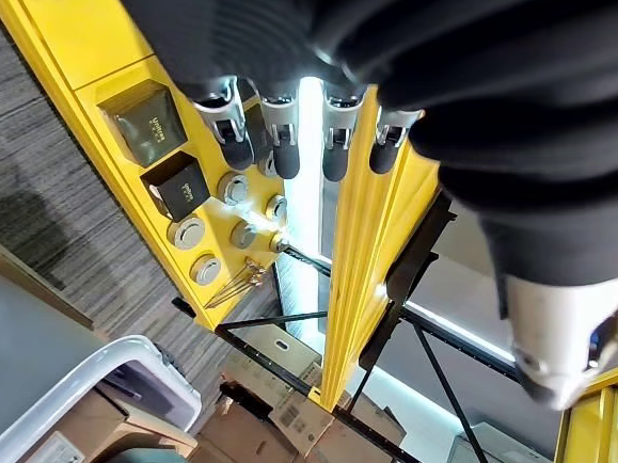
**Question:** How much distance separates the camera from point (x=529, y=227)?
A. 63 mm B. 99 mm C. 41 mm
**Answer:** A

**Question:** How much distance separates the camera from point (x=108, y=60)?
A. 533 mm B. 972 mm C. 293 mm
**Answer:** A

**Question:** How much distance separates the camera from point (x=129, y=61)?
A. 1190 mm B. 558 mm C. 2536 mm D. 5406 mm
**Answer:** B

